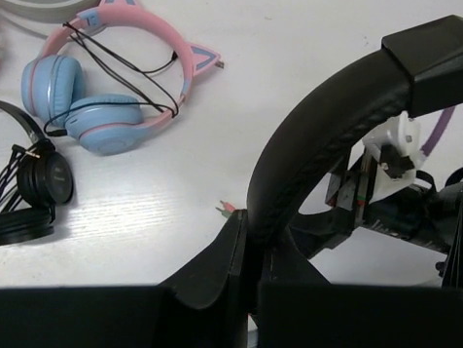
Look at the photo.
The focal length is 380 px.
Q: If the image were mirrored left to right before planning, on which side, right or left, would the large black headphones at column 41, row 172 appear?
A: right
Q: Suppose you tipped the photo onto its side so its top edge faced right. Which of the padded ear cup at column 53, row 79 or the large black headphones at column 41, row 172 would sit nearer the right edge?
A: the padded ear cup
